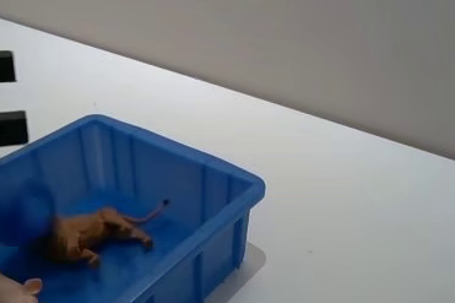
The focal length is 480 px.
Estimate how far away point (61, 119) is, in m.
0.568
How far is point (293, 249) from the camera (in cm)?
39.4
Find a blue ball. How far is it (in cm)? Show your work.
Position in the image: (16, 211)
Opposite edges: (16, 185), (19, 246)
Apparent span = √((19 - 16)² + (246 - 185)²) = 61 px
Physical span ≈ 4.8 cm
Distance = focal length × physical span / apparent span = 480 × 4.8 / 61 = 37.8 cm
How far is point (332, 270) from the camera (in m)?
0.375
